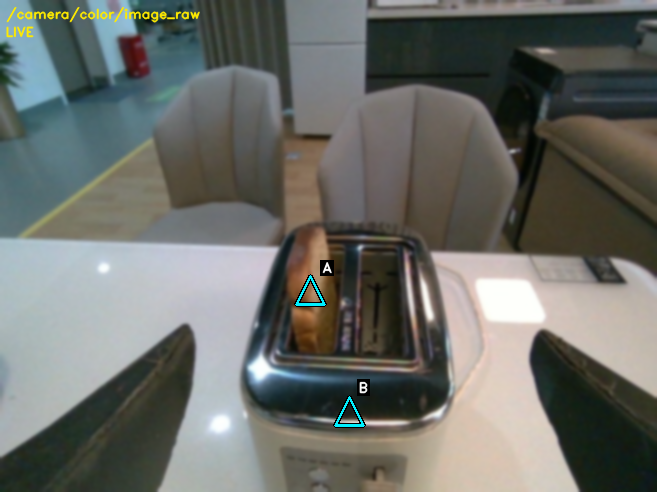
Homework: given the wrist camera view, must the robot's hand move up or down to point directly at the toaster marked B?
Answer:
down
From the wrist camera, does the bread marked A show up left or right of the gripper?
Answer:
left
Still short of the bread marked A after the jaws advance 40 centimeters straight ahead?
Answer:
no
